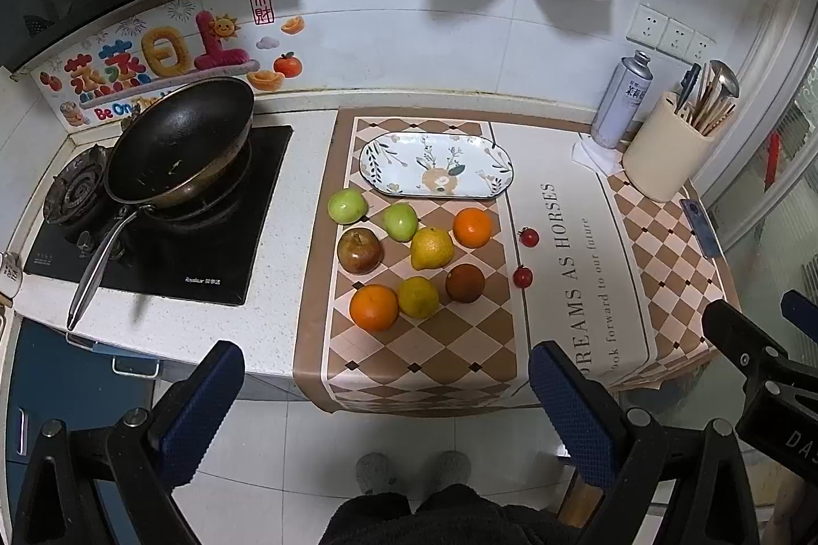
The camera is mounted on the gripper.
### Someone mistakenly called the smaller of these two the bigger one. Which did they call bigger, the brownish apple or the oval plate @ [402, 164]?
the brownish apple

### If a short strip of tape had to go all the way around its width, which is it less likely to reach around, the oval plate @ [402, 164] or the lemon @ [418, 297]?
the oval plate

